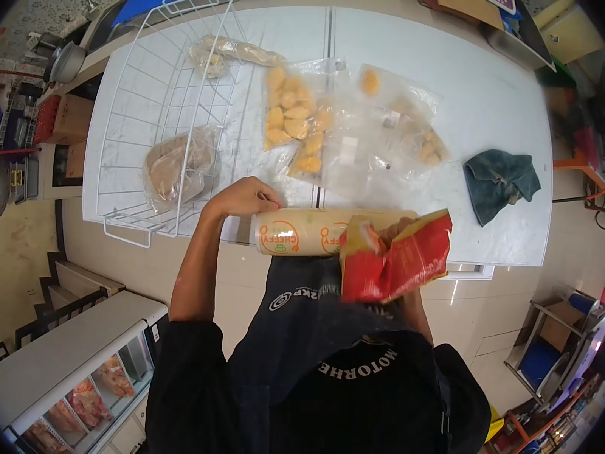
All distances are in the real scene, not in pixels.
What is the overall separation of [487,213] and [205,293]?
65.6cm

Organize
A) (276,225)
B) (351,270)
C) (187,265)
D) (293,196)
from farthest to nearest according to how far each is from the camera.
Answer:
(293,196) → (276,225) → (187,265) → (351,270)

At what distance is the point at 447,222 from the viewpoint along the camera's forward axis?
281 millimetres

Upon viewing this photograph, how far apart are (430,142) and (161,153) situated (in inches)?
23.19

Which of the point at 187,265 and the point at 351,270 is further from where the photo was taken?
the point at 187,265

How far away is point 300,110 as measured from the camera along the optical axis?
0.437 metres

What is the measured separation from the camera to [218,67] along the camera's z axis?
16.62 inches

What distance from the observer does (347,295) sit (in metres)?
0.243

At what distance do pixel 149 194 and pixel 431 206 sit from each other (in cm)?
62.9

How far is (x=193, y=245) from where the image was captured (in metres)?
0.351

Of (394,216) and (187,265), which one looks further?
(394,216)

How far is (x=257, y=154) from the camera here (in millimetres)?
494

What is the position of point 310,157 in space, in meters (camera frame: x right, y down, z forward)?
(0.018, -0.143, 0.465)

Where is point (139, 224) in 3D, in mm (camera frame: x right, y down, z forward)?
(-292, -3, 348)

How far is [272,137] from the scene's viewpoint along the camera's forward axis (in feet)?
1.509

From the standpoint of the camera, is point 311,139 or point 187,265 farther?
point 311,139

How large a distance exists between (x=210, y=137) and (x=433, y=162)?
1.646 ft

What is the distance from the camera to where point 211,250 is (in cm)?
36.2

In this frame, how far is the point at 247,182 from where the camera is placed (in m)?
0.393

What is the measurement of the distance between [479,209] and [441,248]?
318 millimetres

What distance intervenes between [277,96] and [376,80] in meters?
0.221

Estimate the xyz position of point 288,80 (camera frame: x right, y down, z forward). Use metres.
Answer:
(-0.029, -0.317, 0.433)

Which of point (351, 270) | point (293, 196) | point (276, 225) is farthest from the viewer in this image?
point (293, 196)
